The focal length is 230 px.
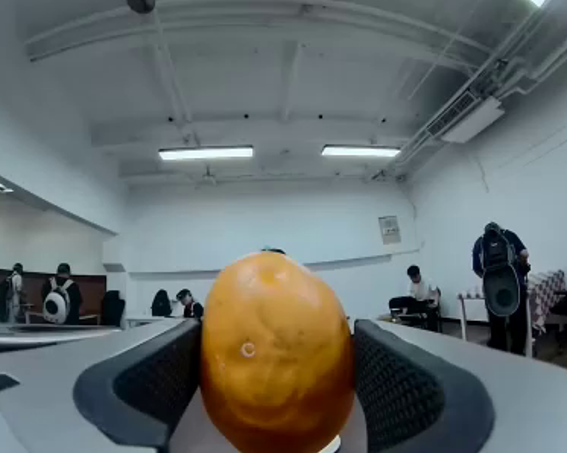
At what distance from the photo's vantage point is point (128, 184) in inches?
165.28

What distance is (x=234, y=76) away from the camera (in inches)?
98.68

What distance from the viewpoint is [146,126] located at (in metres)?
3.09

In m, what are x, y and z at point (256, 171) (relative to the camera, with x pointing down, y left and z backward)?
(-1.067, 0.524, -4.339)

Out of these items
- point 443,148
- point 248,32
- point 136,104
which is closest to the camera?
point 248,32

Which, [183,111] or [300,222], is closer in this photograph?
[183,111]

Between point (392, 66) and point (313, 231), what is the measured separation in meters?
3.09

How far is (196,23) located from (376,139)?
3329 mm

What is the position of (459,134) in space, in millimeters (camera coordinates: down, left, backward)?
(-1327, -2645, -2835)

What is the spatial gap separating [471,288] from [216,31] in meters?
5.16

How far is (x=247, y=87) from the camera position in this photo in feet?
8.83

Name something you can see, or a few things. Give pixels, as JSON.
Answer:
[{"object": "orange fruit", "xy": [277, 356]}]

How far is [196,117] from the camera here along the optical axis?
122.03 inches

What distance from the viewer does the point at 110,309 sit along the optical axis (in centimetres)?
354.8

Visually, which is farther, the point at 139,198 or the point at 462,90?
the point at 139,198

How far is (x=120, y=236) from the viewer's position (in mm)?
3981

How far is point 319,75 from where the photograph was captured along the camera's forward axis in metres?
2.59

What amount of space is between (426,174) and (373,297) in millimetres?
2722
